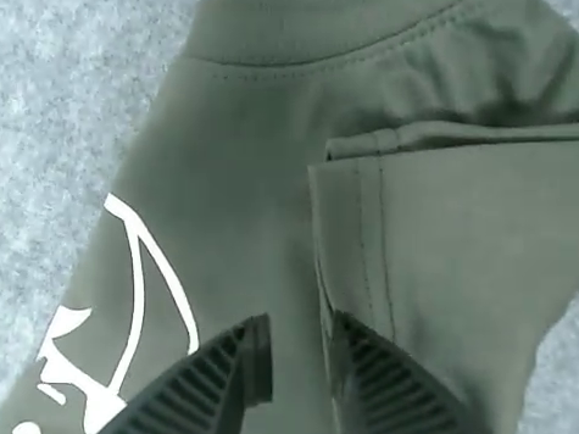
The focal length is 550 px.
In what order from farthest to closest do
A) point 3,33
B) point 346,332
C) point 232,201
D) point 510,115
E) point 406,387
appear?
point 3,33 > point 232,201 > point 510,115 > point 346,332 > point 406,387

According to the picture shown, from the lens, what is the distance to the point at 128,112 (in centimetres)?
18.4

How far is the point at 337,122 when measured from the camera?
0.498ft

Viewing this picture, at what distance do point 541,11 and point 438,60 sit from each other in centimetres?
2.9

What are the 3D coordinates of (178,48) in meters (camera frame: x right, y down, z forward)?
(-0.036, -0.054, 0.181)

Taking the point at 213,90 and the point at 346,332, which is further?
the point at 213,90

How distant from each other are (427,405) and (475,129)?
78 millimetres

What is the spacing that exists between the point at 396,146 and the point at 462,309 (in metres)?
0.047

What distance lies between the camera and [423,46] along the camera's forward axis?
14.5 cm

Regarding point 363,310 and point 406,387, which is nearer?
point 406,387

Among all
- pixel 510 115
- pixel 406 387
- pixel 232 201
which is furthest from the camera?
pixel 232 201

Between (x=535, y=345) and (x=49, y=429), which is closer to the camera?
(x=535, y=345)

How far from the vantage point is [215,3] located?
6.26 inches

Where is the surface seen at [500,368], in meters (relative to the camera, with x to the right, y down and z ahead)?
(0.058, 0.041, 0.148)

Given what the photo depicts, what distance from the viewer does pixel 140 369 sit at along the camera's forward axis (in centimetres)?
17.7

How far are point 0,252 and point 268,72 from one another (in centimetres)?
11.5

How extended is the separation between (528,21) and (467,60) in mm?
18

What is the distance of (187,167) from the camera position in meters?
0.167

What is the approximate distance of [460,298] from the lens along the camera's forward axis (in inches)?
5.78

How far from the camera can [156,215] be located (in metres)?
0.171

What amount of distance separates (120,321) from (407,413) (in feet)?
0.365

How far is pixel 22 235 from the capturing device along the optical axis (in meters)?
0.191

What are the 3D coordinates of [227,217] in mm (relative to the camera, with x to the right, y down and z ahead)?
(-19, 0, 170)
